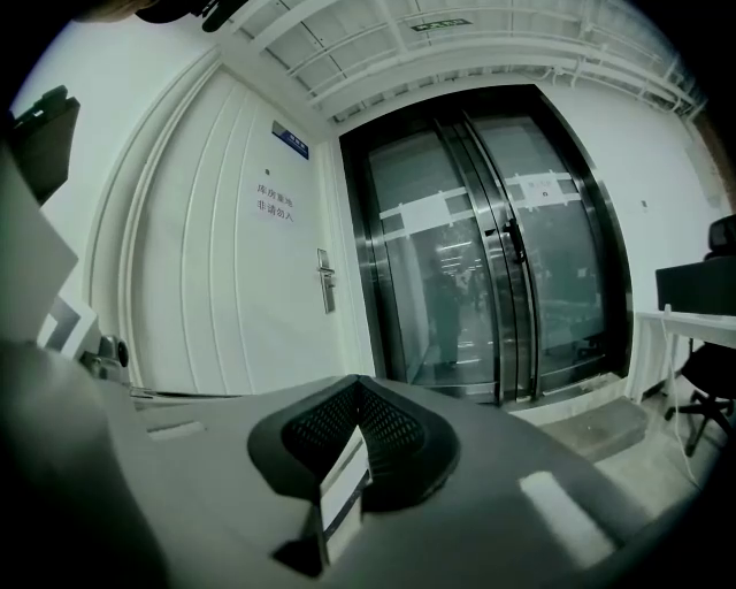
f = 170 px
Prompt: In this picture, how far from the camera is pixel (x=454, y=165)?
Response: 103.1cm

Prompt: In this picture, how far from the camera is pixel (x=349, y=293)?
Response: 96.3cm

Prompt: In this picture, how far from the camera is pixel (x=434, y=326)?
Response: 111.7cm

Prompt: In this picture, how far from the camera is pixel (x=439, y=215)?
Response: 109.4cm

Prompt: In this picture, how far from the camera is pixel (x=259, y=274)?
Response: 54.9cm

Prompt: In this picture, how far from the camera is pixel (x=238, y=334)?
Response: 44.7cm

Prompt: Pixel (x=320, y=353) — depth?
Response: 75.6cm

